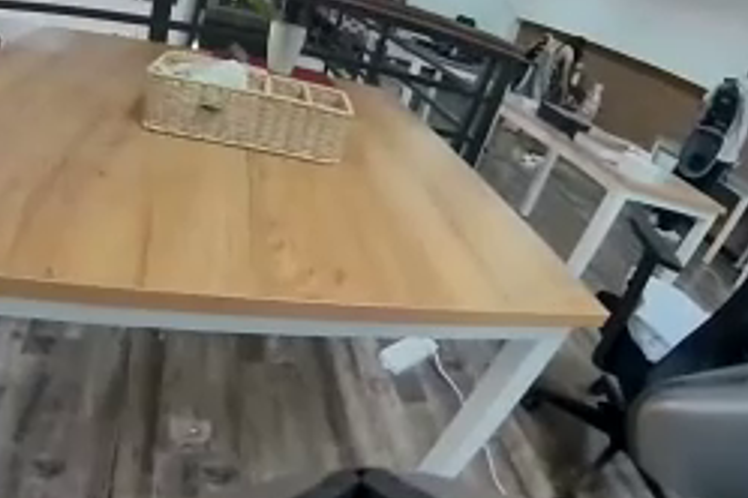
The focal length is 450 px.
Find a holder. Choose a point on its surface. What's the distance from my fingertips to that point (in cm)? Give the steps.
Where the fingertips would meet: at (393, 462), depth ≈ 11.0 cm
Holder: at (250, 106), depth ≈ 62.0 cm
Ahead = object depth - fingertip depth = 62.0 - 11.0 = 51.0 cm
Right of the fingertips ≈ -16.6 cm
Down from the fingertips ≈ -26.5 cm
Straight-line distance = √(ahead² + right² + down²) = √(51.0² + (-16.6)² + (-26.5)²) = 59.8 cm
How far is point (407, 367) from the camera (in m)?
1.44
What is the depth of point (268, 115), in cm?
63.4
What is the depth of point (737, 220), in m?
3.55
